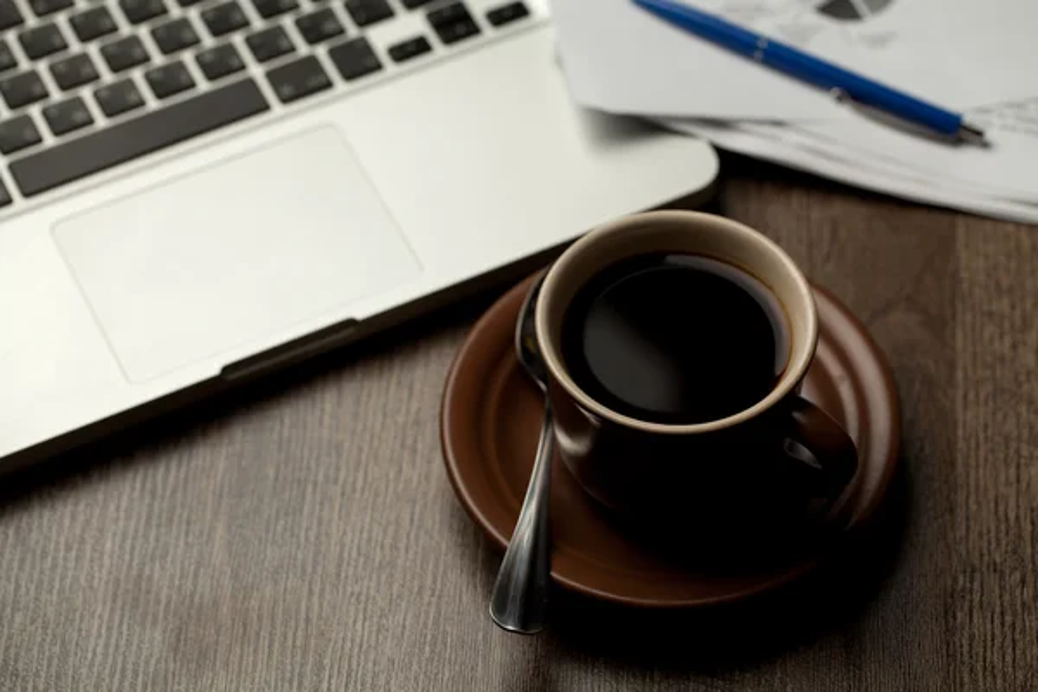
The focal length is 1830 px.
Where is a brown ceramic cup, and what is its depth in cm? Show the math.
Location: (711, 450)
Opposite edges: (590, 232), (781, 523)
Size in the image = √((781 - 590)² + (523 - 232)²) = 348 px
True size ≈ 9.9 cm
Distance from the camera = focal length × true size / size in the image = 1830 × 9.9 / 348 = 52.1 cm
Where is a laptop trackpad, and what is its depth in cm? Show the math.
Location: (234, 251)
Opposite edges: (85, 293), (383, 210)
Size in the image = √((383 - 85)² + (293 - 210)²) = 309 px
True size ≈ 10.3 cm
Distance from the camera = focal length × true size / size in the image = 1830 × 10.3 / 309 = 61.0 cm
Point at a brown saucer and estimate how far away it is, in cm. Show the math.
Location: (580, 525)
Opposite edges: (448, 469), (895, 452)
Size in the image = √((895 - 448)² + (469 - 452)²) = 447 px
True size ≈ 13.6 cm
Distance from the camera = focal length × true size / size in the image = 1830 × 13.6 / 447 = 55.7 cm
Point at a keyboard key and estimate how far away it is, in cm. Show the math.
Location: (137, 137)
Opposite edges: (14, 180), (262, 94)
Size in the image = √((262 - 14)² + (180 - 94)²) = 262 px
True size ≈ 9.0 cm
Distance from the camera = focal length × true size / size in the image = 1830 × 9.0 / 262 = 62.9 cm
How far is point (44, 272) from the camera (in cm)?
61.0
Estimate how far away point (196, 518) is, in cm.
58.3
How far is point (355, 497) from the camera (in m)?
0.583
